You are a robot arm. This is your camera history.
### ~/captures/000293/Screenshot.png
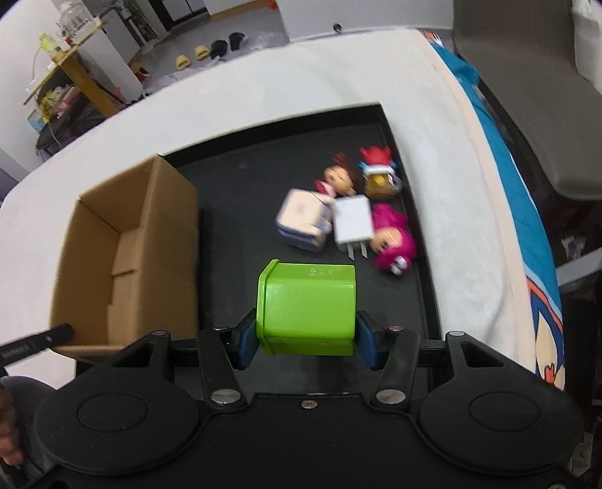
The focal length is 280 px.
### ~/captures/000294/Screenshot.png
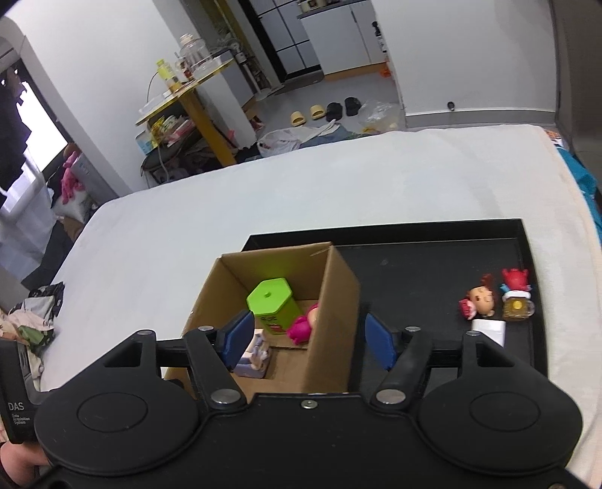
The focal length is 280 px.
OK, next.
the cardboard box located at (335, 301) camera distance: 25 centimeters
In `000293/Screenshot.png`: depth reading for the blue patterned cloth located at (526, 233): 23 centimeters
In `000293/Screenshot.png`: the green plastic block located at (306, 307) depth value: 12 centimeters
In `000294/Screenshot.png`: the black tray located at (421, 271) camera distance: 32 centimeters
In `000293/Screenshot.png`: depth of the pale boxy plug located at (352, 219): 26 centimeters
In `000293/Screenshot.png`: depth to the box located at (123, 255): 30 centimeters
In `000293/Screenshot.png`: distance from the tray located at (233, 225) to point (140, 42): 302 centimeters
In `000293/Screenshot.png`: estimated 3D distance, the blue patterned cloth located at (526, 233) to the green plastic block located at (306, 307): 25 centimeters
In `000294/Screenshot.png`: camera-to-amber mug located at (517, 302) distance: 23 centimeters
